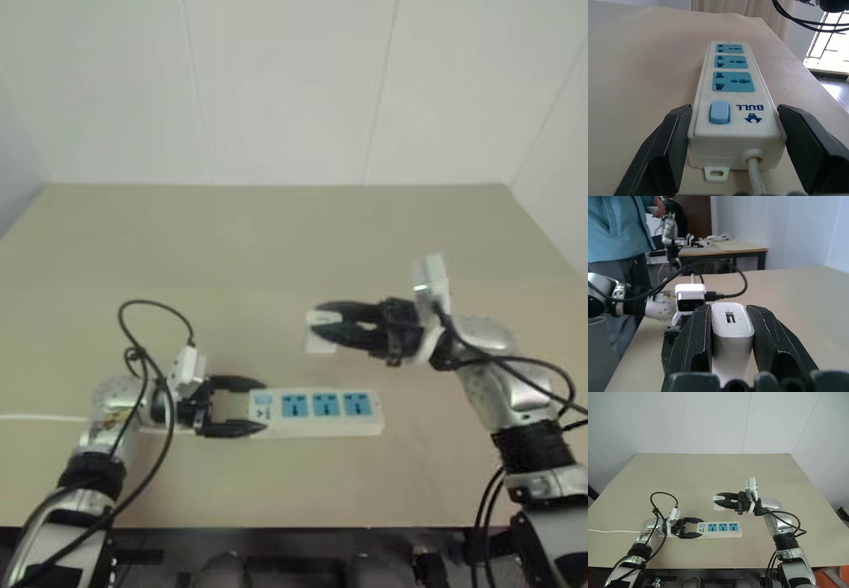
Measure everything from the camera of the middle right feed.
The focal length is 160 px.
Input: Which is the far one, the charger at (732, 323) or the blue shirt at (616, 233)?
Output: The blue shirt
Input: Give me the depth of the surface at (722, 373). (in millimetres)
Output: 91 mm
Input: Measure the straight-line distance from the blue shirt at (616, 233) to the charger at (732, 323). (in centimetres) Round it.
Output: 91 cm
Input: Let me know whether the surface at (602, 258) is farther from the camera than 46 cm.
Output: Yes
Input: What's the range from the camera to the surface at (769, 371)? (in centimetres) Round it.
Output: 6 cm
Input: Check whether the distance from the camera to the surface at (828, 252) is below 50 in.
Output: Yes
